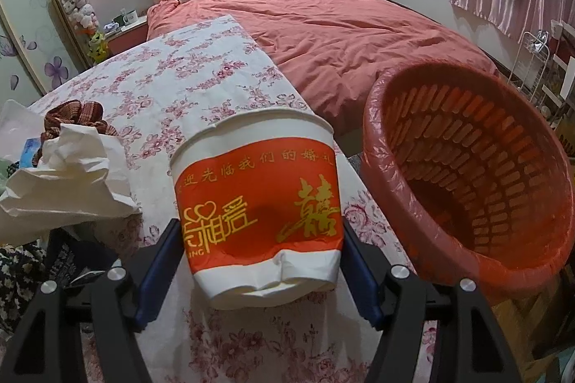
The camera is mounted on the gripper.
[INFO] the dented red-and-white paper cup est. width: 69mm
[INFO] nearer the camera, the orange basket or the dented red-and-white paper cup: the dented red-and-white paper cup
